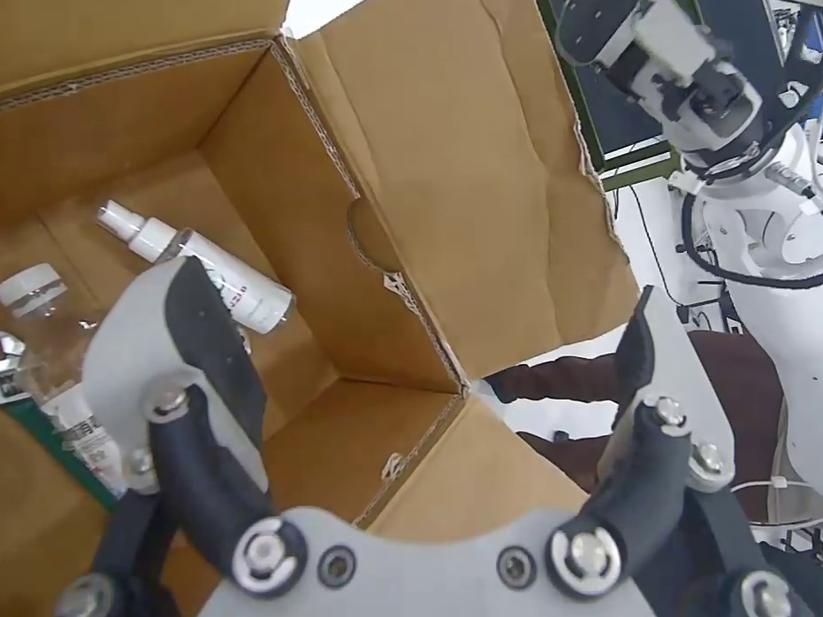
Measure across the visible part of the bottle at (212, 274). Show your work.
Real size: about 14.1 cm
Endpoints: (102, 205), (284, 319)
Apparent size = sqrt((284 - 102)^2 + (319 - 205)^2) = 215 px
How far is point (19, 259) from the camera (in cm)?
24.0
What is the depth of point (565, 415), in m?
1.707
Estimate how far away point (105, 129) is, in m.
0.207
